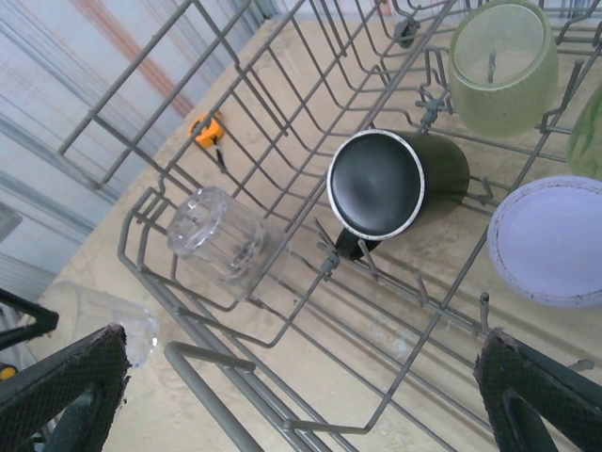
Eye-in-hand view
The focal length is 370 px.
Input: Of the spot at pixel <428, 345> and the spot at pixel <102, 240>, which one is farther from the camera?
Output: spot at pixel <102, 240>
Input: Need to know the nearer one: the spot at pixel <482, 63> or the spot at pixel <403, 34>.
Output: spot at pixel <482, 63>
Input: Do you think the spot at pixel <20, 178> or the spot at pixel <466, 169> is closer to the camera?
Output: spot at pixel <466, 169>
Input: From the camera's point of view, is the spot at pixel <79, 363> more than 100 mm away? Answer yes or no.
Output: no
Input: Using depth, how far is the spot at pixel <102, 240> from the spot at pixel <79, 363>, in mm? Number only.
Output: 597
